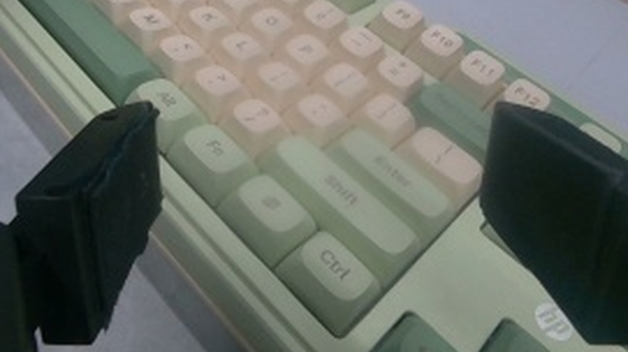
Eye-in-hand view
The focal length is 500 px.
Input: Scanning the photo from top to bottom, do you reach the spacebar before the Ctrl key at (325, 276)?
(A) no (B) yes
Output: (B)
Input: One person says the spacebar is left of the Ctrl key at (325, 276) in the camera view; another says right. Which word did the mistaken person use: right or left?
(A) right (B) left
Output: (A)
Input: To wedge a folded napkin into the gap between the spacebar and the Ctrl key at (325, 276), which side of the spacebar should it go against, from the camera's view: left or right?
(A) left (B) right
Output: (B)
